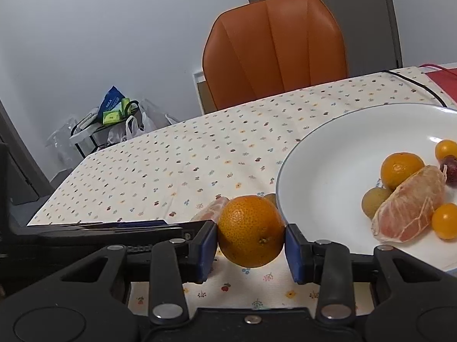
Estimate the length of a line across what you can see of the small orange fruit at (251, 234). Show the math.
Physical size ≈ 3.4 cm
Edges: (251, 195), (251, 267)
Size in the image = 267 - 195 = 72 px
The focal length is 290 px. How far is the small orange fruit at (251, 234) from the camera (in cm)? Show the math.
Depth = focal length · physical size / size in the image = 290 · 3.4 / 72 = 13.7 cm
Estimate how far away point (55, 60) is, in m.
1.868
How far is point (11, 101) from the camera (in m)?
2.042
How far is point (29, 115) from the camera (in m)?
2.178
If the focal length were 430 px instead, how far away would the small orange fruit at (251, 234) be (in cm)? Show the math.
Depth = focal length · physical size / size in the image = 430 · 3.4 / 72 = 20.3 cm
